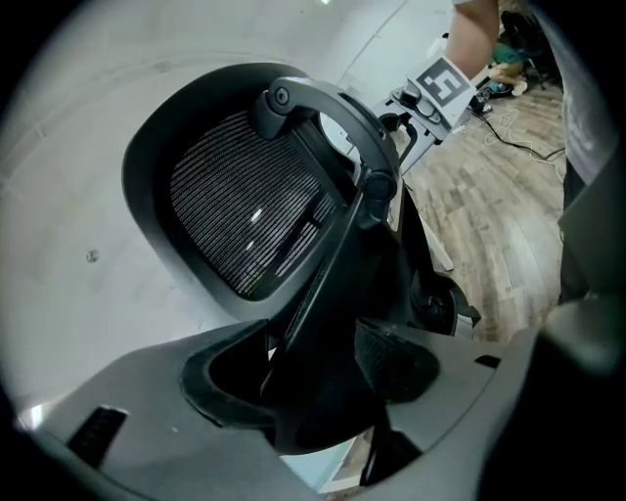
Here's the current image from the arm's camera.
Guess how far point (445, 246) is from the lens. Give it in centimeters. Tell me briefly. From the lens, point (445, 246) is about 136 cm away.
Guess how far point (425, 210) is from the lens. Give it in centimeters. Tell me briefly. From the lens, point (425, 210) is about 194 cm away.
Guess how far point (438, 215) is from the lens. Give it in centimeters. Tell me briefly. From the lens, point (438, 215) is about 166 cm away.
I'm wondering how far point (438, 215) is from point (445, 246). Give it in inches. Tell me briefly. The estimated distance from point (438, 215) to point (445, 246) is 22 in.
